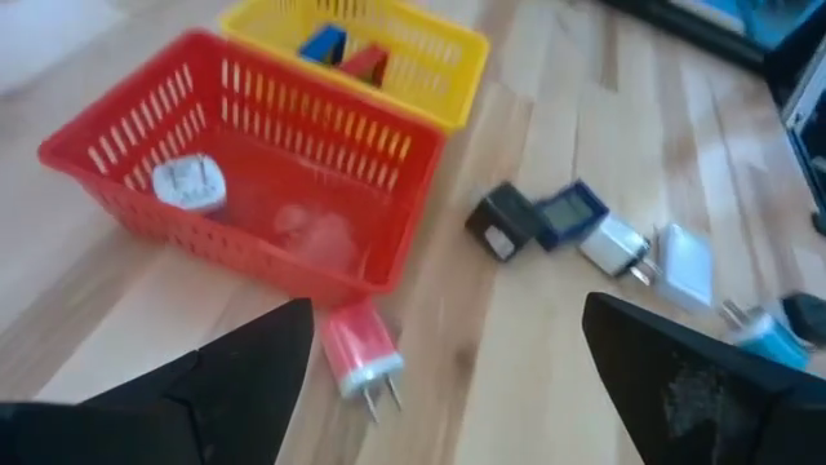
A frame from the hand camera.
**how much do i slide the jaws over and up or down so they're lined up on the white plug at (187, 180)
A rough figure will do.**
0.12 meters to the left; 0.01 meters up

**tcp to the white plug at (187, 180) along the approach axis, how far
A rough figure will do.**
around 0.10 meters

